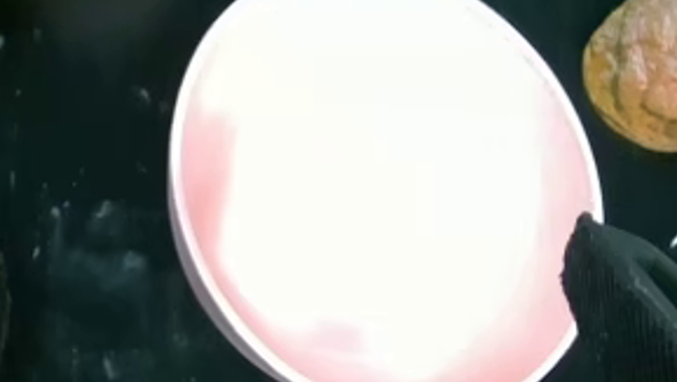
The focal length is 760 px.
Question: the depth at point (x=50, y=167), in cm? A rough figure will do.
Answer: About 26 centimeters

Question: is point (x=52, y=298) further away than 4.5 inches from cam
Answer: Yes

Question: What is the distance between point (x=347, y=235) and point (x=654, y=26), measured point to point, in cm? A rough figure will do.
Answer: About 18 centimeters

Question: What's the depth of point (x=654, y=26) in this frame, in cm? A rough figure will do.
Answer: About 37 centimeters

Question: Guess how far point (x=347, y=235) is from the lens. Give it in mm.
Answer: About 295 millimeters

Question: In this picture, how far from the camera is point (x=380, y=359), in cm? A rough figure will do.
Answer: About 28 centimeters

